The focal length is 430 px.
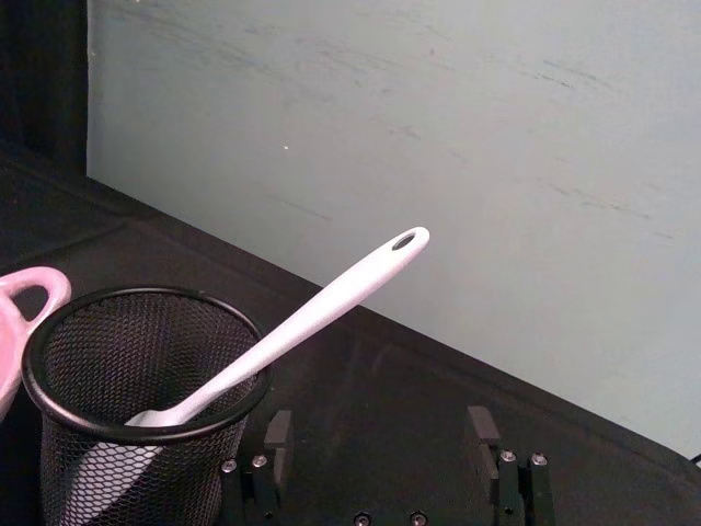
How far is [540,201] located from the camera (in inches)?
25.16

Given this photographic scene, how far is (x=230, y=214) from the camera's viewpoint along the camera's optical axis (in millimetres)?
812

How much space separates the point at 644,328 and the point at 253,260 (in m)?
0.604

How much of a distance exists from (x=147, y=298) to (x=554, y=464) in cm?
31.8

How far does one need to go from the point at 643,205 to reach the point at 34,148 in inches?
40.32

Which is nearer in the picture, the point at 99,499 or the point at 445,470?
the point at 99,499

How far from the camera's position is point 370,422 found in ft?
1.034

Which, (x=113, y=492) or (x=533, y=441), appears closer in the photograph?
(x=113, y=492)

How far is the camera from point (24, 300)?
308 mm

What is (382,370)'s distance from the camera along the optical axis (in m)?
0.364

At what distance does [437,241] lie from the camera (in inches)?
27.93

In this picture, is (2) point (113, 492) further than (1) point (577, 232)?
No

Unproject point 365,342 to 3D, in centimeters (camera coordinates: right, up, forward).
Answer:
(1.4, -7.1, 38.9)

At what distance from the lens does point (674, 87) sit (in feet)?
1.775

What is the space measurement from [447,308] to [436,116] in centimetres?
31.8

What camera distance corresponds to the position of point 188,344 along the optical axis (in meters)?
0.217

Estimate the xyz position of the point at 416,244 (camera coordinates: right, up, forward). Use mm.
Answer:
(27, 7, 172)

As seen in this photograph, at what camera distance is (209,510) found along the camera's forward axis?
193 millimetres

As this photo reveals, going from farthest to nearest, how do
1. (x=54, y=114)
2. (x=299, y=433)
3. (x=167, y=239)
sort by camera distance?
(x=54, y=114)
(x=167, y=239)
(x=299, y=433)

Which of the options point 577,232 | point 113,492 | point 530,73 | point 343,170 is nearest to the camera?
point 113,492

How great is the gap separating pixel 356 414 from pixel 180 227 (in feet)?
0.889

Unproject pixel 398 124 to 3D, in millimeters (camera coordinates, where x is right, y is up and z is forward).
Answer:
(74, 214, 661)

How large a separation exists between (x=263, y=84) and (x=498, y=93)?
1.211 feet
